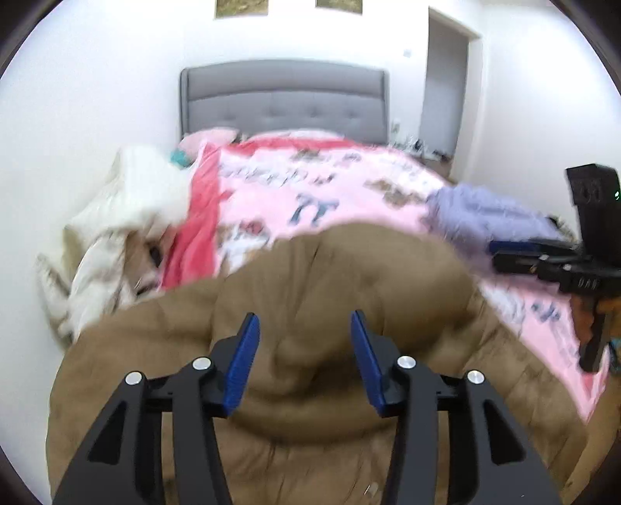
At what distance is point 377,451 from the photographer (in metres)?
0.161

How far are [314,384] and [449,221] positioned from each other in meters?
0.413

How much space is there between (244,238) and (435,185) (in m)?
0.819

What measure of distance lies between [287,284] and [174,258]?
0.323m

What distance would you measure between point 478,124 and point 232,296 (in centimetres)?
307.2

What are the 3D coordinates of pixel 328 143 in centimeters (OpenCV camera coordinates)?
(10.6, -66.2, 123.3)

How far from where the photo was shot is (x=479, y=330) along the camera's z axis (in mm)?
246

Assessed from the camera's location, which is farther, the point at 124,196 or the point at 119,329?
the point at 124,196

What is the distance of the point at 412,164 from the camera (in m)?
1.131

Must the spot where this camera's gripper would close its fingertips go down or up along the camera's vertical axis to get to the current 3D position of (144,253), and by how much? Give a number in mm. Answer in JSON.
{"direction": "up", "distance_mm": 48}

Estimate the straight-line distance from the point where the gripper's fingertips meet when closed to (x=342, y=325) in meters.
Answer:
0.066

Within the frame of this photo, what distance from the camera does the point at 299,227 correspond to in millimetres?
536

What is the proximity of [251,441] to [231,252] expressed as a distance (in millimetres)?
359

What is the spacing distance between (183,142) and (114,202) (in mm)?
1166

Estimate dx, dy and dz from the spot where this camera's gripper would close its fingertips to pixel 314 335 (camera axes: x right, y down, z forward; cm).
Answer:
(0.5, 2.7, 6.0)

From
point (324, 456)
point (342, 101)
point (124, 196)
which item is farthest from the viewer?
point (342, 101)

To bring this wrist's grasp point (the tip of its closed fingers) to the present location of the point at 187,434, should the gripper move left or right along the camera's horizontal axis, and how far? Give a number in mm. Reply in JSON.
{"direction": "left", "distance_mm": 32}

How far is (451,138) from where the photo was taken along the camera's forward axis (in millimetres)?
3089

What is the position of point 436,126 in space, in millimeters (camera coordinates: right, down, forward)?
(2002, -2123, 2946)

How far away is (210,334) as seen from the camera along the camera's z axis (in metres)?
0.222

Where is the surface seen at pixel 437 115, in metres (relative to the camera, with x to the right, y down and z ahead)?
(1.995, -2.266, 2.822)

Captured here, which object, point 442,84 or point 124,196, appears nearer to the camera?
point 124,196

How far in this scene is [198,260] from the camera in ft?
1.422

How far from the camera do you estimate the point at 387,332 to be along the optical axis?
18.6 cm

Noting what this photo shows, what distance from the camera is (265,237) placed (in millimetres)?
499

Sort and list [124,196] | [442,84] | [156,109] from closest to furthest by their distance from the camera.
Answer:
[124,196] → [156,109] → [442,84]

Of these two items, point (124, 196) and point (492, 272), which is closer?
point (124, 196)
